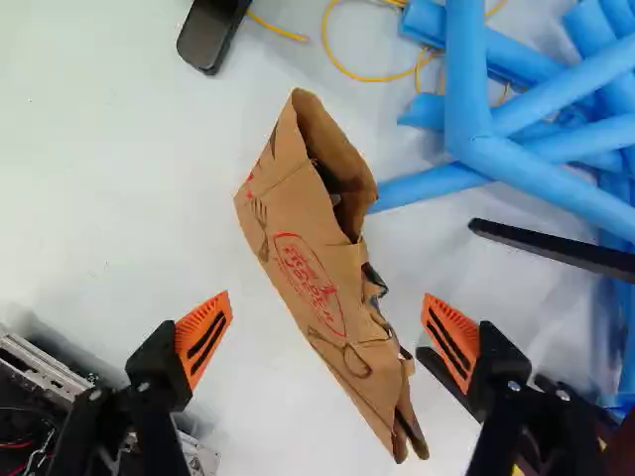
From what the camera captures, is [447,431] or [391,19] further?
[447,431]

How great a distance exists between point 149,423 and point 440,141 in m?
0.598

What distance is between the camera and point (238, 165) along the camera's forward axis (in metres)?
0.452

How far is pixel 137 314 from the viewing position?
0.487 metres

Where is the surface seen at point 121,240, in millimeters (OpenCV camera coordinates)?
(-390, -13, 451)

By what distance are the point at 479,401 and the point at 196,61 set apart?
0.551 m

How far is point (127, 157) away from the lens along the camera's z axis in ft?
1.382

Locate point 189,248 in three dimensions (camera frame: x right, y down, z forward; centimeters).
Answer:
(-27.2, 0.2, 47.2)

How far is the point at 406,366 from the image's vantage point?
0.808ft

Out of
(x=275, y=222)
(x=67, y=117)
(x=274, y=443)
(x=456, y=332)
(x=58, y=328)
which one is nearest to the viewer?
(x=456, y=332)

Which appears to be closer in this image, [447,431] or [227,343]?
[227,343]

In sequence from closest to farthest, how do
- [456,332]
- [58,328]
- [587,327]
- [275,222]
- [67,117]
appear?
[456,332]
[275,222]
[67,117]
[58,328]
[587,327]

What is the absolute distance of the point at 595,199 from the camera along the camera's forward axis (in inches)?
14.90

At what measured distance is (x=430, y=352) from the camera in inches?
23.80

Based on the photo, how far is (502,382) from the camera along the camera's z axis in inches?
4.24

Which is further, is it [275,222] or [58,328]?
[58,328]

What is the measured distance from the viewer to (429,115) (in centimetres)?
44.7

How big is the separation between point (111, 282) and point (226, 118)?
1.276 ft

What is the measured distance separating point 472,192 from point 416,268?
0.217m

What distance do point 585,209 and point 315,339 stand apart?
0.514 m

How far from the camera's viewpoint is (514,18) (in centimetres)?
46.3

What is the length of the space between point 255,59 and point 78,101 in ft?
1.012

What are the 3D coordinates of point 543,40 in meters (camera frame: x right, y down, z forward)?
(0.457, -0.438, 0.482)
